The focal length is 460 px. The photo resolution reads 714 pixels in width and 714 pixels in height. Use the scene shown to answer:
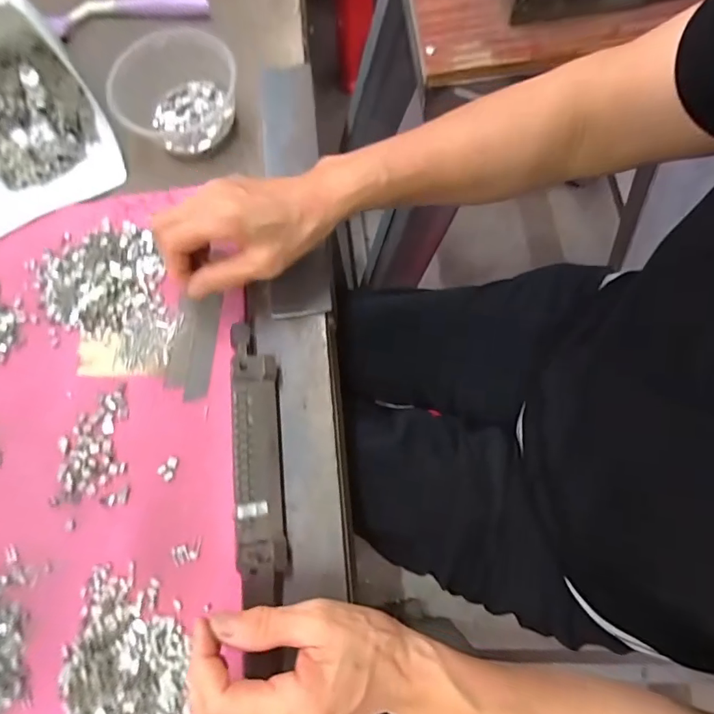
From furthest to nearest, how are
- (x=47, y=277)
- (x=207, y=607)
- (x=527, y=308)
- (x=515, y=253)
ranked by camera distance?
(x=515, y=253) > (x=527, y=308) > (x=47, y=277) > (x=207, y=607)

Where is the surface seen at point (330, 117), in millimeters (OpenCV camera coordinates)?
(-69, -624, 1204)

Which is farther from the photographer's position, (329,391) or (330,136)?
(330,136)

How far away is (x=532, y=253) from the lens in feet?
3.65

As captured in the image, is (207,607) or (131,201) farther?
(131,201)

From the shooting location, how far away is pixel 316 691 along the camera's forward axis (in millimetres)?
235

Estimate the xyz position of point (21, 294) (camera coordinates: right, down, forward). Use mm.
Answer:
(-275, -52, 380)

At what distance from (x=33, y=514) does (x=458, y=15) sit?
604 millimetres

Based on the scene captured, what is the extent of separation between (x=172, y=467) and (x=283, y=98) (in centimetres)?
33.3

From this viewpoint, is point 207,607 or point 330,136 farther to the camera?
point 330,136

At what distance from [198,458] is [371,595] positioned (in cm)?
74.2

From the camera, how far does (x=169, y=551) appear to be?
0.32 meters

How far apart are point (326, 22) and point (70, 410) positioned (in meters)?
1.59

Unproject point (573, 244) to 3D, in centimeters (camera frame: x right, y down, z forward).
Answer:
(50.6, -26.3, 107.9)

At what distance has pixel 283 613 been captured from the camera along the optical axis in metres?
0.26

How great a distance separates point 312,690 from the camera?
0.770 ft

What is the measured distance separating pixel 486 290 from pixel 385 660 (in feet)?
1.22

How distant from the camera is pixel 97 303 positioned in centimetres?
36.8

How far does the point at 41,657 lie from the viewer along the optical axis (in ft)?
1.01

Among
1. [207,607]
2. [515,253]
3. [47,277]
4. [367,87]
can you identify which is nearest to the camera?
[207,607]

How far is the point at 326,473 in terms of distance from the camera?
344 mm

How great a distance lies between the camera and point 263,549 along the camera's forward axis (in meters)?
0.31

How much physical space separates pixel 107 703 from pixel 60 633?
5.7cm
